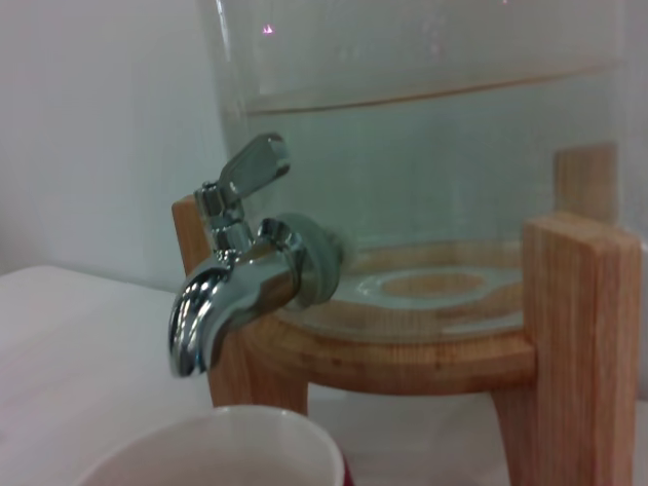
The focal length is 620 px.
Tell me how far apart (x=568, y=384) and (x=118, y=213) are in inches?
19.73

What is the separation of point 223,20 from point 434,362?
13.3cm

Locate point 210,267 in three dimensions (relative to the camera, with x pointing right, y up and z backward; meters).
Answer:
(-0.035, -0.008, -0.193)

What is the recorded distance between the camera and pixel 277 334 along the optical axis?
0.23m

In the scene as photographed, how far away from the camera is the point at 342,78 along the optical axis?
7.41 inches

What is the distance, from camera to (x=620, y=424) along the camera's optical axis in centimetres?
17.6

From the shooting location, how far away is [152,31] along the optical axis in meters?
0.48

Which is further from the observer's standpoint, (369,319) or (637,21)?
(637,21)

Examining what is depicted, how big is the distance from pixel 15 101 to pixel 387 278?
573 millimetres

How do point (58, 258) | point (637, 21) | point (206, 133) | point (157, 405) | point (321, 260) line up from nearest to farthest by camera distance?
point (321, 260)
point (637, 21)
point (157, 405)
point (206, 133)
point (58, 258)

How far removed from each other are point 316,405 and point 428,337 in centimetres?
18.3

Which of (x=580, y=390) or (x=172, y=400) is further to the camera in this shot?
(x=172, y=400)

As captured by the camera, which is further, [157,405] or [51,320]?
[51,320]

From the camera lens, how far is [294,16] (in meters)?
0.19

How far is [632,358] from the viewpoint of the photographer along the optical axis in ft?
0.56

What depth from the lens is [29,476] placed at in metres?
0.34

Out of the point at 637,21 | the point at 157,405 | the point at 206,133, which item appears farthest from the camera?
the point at 206,133

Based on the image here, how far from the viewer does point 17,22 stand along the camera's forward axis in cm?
59.5

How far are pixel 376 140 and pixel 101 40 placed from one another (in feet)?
1.35

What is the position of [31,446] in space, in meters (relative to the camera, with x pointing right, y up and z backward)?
(-0.169, -0.118, -0.365)

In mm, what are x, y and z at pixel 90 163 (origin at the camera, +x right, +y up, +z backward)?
(-222, 75, -600)

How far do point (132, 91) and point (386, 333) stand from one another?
395 mm

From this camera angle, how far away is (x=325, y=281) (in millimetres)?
206
